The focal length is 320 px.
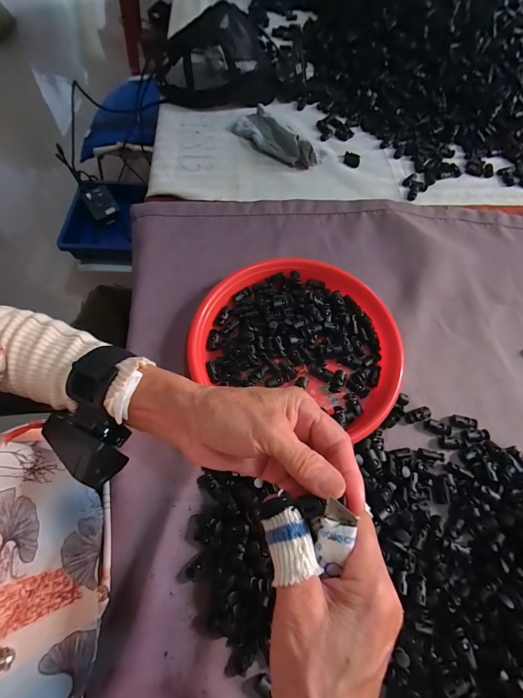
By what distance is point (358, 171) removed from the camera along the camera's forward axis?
22.42 inches

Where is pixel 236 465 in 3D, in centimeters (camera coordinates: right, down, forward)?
(-1.7, 8.0, 22.0)

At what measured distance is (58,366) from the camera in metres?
0.24

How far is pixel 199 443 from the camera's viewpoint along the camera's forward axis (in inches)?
8.17

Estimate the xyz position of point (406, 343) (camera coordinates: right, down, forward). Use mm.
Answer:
(196, -7, 432)

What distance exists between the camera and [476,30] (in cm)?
60.0

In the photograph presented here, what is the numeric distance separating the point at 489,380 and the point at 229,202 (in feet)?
1.51

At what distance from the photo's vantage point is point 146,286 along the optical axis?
0.45 meters

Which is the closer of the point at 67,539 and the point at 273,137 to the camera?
the point at 67,539

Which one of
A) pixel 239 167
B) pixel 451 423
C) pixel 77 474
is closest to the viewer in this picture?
pixel 77 474

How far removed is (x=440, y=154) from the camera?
587mm

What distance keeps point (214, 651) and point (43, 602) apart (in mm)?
154

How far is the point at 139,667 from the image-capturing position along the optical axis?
282mm

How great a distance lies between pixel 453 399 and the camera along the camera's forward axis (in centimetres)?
40.7

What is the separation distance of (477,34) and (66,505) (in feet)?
3.23

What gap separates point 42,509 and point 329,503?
245 mm

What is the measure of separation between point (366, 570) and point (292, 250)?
42.6cm

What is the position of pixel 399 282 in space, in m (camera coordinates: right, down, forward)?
(0.201, -0.097, 0.466)

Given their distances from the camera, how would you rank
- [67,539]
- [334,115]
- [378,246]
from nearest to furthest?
[67,539], [378,246], [334,115]

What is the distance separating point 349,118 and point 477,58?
0.846ft

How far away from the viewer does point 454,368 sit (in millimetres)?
422

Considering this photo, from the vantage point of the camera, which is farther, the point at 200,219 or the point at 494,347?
the point at 200,219

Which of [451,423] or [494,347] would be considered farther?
[494,347]
